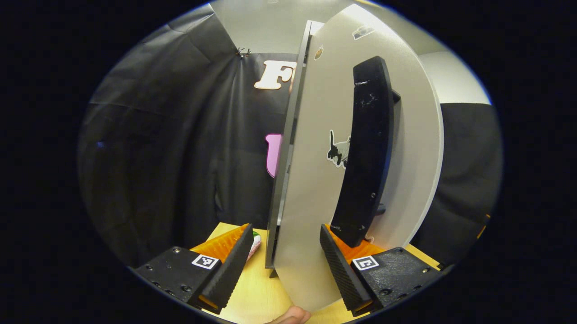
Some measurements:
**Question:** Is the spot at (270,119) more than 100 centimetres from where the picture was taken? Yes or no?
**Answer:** No

